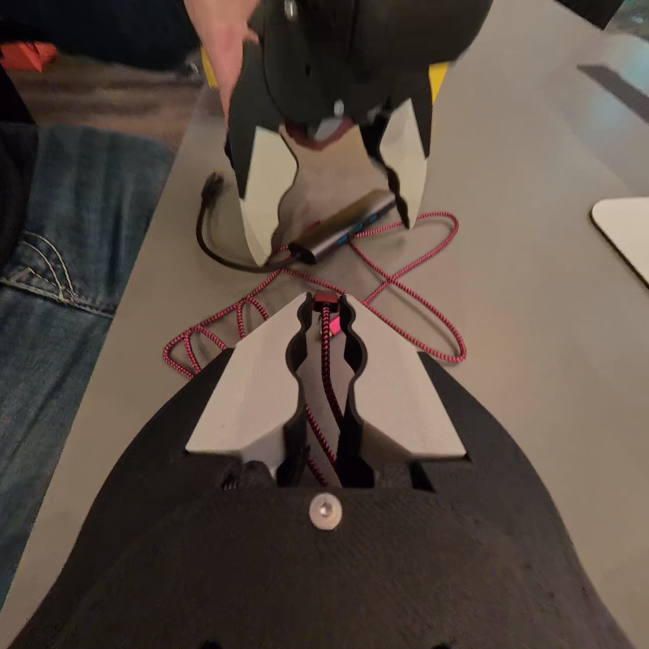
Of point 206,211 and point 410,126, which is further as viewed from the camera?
point 206,211

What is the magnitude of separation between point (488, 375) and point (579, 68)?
577 mm

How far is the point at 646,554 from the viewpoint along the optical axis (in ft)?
0.440

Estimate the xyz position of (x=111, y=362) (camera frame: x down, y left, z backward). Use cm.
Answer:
(2.5, 14.0, -17.9)

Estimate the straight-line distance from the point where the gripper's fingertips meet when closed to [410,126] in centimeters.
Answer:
12.1

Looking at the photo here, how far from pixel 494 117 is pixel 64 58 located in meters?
3.362

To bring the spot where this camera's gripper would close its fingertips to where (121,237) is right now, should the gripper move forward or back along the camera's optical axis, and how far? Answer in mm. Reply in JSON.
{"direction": "forward", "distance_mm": 112}

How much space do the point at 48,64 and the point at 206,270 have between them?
3302 millimetres

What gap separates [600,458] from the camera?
15.5cm

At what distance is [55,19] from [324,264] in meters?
0.265

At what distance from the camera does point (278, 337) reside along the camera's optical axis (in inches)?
3.96

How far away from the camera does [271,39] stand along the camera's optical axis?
12.2 centimetres

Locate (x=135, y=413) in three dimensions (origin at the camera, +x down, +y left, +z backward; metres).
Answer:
(0.054, 0.114, -0.164)

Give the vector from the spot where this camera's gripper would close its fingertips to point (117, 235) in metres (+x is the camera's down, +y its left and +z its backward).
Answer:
(-0.071, 0.200, -0.110)

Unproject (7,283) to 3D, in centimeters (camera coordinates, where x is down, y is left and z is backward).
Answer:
(-3.1, 23.6, -20.2)

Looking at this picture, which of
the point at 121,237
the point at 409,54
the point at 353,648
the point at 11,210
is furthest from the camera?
the point at 121,237

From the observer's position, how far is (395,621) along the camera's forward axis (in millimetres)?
38

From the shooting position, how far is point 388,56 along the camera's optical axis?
0.074 m

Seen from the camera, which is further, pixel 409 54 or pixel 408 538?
pixel 409 54

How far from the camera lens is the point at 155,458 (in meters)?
0.062

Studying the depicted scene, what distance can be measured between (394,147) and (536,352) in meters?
0.168

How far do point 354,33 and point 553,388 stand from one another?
210 millimetres

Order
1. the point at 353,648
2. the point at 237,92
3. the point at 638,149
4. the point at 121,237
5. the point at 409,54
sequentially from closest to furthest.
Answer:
the point at 353,648
the point at 409,54
the point at 237,92
the point at 121,237
the point at 638,149

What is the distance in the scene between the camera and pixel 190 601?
4.0 cm

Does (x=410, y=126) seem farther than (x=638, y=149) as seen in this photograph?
No

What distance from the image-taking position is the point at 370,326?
10.7cm

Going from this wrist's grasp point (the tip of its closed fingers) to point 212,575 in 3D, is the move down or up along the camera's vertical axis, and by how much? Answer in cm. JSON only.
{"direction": "down", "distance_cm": 5.4}
